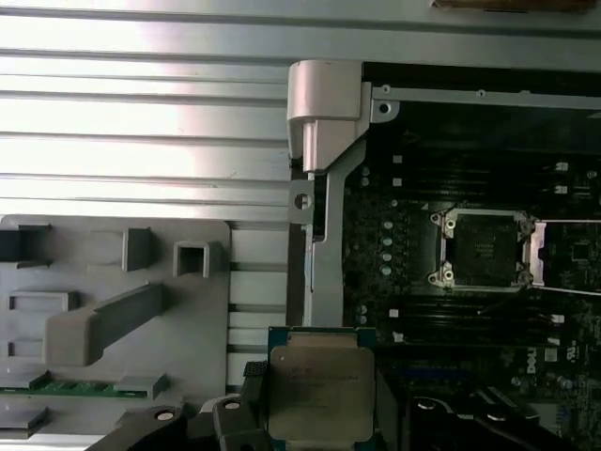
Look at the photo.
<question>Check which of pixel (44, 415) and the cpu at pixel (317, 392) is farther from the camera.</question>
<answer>pixel (44, 415)</answer>
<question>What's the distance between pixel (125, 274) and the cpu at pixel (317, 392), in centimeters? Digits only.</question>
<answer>26.7</answer>
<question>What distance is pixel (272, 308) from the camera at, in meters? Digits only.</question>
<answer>0.362</answer>
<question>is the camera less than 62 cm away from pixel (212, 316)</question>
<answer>yes</answer>
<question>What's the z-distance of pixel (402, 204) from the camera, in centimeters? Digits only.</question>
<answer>34.0</answer>
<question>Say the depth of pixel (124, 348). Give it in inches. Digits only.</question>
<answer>13.9</answer>
